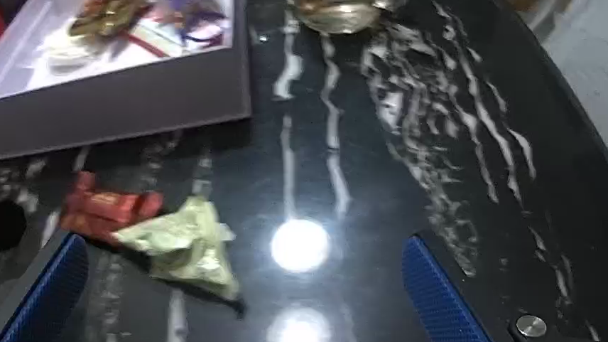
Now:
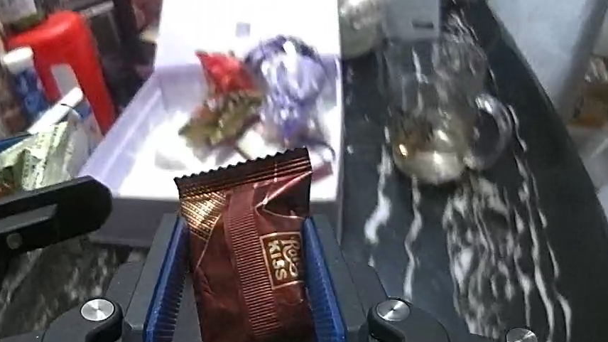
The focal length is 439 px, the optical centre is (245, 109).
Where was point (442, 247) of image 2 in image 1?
[365, 93]
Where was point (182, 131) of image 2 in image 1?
[71, 30]
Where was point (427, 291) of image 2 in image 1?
[357, 139]
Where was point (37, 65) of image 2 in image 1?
out of view
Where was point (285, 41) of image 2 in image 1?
out of view
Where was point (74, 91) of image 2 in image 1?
out of view
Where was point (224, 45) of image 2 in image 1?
out of view
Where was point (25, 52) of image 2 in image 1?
out of view
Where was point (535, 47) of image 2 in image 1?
out of view
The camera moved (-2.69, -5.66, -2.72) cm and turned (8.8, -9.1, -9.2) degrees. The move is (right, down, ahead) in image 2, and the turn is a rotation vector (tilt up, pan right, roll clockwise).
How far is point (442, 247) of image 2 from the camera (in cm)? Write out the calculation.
Same point in image 1: (365, 93)
Lens distortion: too large to triangulate
Depth by eye ≈ 30.4 cm
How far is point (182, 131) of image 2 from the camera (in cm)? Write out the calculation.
Same point in image 1: (71, 30)
Lens distortion: too large to triangulate
Depth by eye ≈ 45.0 cm
